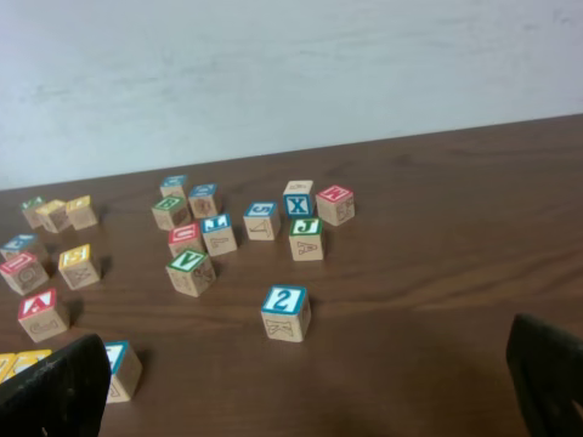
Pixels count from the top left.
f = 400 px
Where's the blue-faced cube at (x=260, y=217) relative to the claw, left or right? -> Left
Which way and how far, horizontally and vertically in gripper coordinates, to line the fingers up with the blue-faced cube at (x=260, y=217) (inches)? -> Left: 1.5 inches / down: 4.0 inches
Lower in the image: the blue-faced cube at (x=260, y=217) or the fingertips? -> The fingertips
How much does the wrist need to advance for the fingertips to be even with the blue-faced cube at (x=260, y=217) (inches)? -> 11.9 inches
